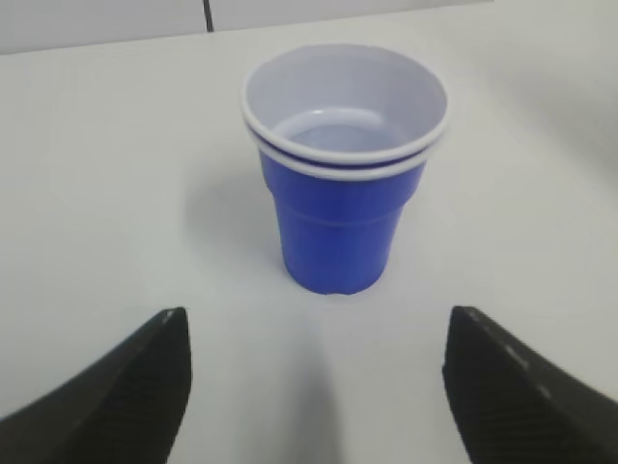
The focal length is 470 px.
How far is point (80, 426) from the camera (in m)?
0.068
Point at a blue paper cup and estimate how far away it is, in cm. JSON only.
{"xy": [344, 120], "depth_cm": 19.8}
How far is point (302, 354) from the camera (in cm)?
19.1
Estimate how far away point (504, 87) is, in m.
0.326
